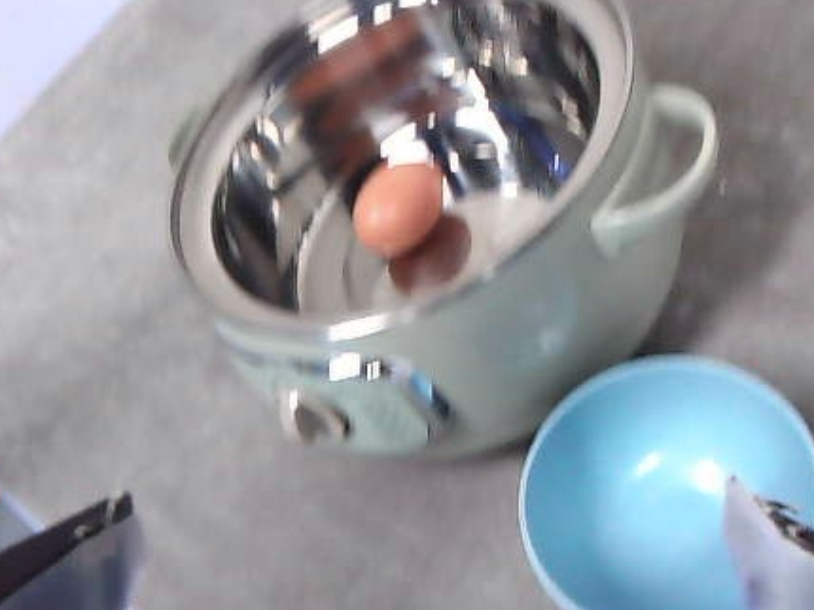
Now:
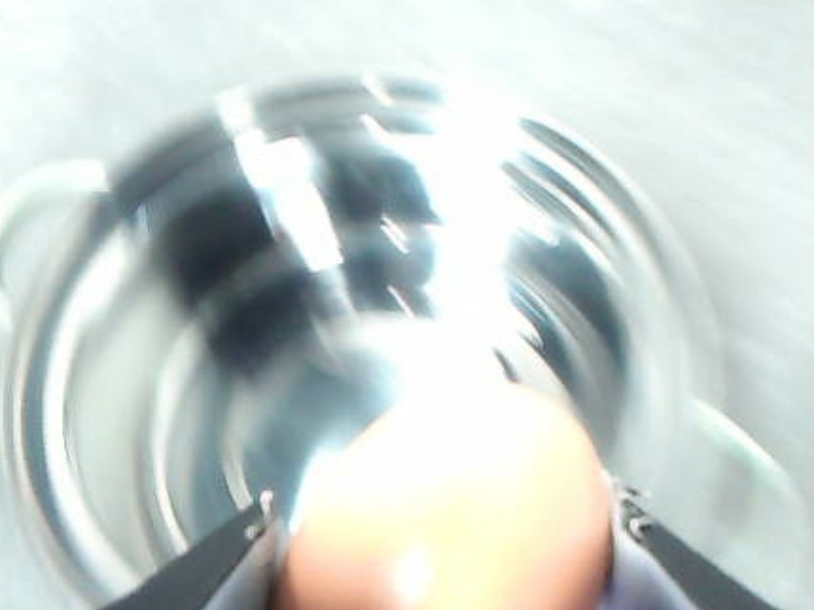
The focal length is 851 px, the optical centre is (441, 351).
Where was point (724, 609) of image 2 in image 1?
on the gripper
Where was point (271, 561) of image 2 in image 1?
moved
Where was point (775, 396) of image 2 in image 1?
[791, 169]
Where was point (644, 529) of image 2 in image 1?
on the gripper
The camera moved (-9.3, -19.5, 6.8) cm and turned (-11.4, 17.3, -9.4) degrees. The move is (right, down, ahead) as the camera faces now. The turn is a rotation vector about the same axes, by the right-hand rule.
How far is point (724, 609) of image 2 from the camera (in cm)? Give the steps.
Match in image 1: it moves with the camera, so can't triangulate
Depth by eye ~ 9.7 cm
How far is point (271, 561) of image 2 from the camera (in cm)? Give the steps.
Match in image 1: it moved, so can't triangulate
Depth by eye ~ 12.5 cm
